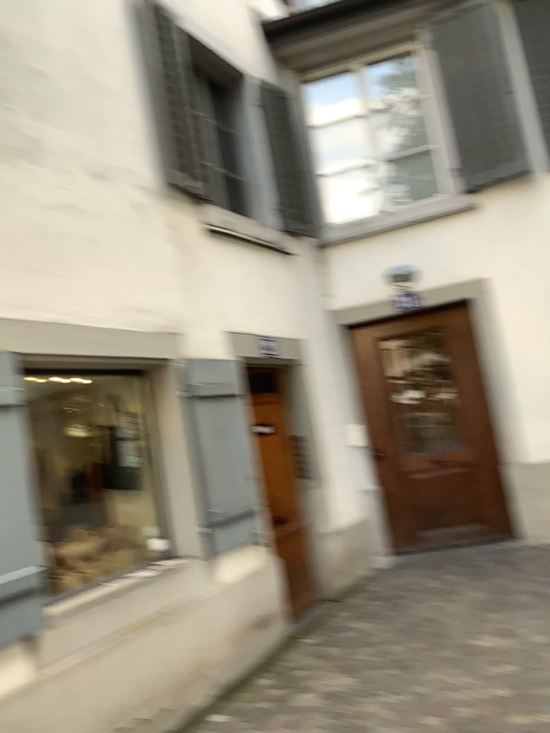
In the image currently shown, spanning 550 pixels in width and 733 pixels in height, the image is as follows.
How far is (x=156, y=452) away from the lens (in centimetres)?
476

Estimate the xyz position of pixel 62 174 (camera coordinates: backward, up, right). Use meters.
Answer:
(-4.07, 1.02, -1.13)

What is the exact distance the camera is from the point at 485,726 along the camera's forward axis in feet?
11.2

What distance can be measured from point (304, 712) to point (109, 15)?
4.21 meters

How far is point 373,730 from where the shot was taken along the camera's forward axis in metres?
3.61

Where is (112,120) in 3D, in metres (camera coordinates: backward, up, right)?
(-4.58, 1.47, -0.97)

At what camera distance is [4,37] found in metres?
3.83

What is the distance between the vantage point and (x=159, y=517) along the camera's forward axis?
4.78 meters

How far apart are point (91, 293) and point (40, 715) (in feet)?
6.67

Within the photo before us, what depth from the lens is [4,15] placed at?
12.7 feet

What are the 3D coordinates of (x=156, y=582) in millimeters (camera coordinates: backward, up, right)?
(-4050, -1131, -622)

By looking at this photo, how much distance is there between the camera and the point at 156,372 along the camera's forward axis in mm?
4715

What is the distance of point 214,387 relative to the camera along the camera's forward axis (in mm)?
4852

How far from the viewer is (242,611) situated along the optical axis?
4.79 metres
